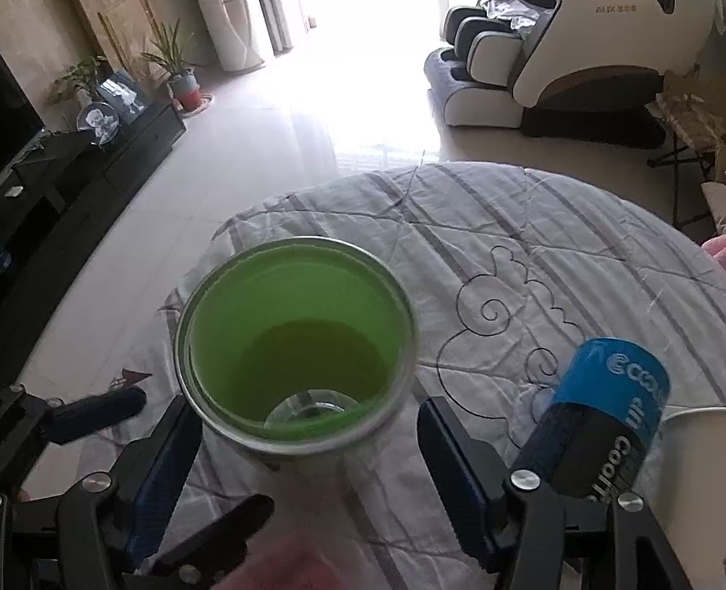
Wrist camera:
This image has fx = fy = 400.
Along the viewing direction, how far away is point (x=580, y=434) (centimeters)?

14.9 centimeters

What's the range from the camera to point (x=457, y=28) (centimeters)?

145.0 centimeters

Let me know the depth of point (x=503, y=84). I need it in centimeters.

133.5 centimeters

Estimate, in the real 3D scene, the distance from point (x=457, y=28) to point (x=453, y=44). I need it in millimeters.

83 millimeters

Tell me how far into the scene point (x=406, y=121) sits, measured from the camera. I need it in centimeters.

160.4 centimeters

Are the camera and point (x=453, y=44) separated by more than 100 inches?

no

